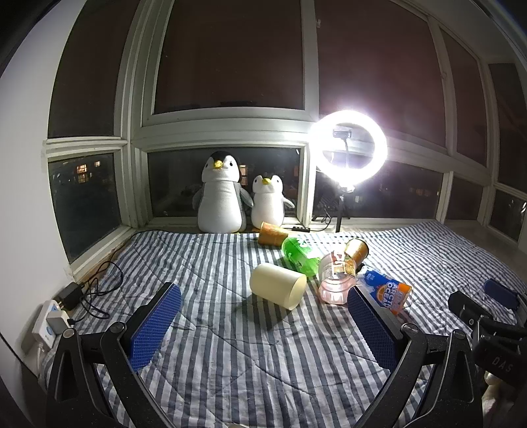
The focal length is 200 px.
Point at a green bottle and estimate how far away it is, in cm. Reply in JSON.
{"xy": [300, 255], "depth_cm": 49.0}
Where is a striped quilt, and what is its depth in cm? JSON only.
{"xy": [230, 345], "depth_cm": 29.2}
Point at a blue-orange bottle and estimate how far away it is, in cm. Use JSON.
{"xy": [387, 290], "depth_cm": 34.6}
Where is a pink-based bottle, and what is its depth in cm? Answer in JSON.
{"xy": [335, 280], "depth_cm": 37.0}
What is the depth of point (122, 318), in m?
0.305
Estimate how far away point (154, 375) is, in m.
0.211
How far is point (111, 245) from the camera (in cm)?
59.3
